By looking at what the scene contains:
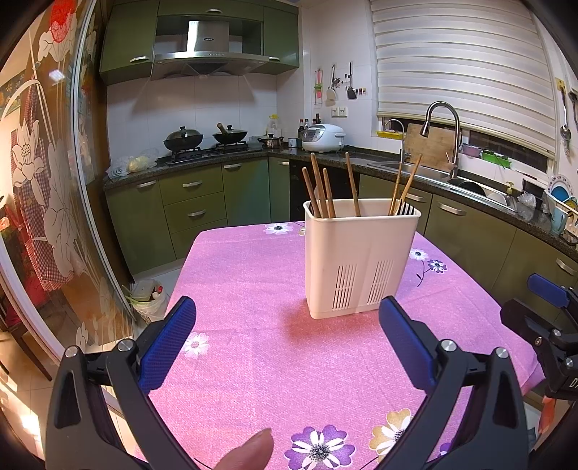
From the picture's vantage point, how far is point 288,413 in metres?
0.180

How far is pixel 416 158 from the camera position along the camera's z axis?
120.7 cm

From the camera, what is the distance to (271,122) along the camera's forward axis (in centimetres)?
214.9

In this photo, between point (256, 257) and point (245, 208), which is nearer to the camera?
point (256, 257)

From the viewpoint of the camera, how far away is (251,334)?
28.1 cm

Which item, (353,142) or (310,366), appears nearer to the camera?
(310,366)

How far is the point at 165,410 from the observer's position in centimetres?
16.4

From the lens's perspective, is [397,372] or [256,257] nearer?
[397,372]

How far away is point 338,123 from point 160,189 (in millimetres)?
1501

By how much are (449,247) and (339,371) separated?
33.01 inches

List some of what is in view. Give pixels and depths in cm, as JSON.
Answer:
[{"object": "table", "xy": [253, 274], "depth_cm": 40.4}]

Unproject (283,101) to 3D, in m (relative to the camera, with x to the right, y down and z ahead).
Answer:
(-0.040, -1.425, 2.030)

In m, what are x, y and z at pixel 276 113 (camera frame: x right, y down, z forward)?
(-0.112, -1.344, 2.162)

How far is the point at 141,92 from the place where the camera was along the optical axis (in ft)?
4.288

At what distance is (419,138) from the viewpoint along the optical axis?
1.177m

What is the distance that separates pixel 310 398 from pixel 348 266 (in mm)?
164

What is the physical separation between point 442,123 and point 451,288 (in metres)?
1.303

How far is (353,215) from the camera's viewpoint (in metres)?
0.291
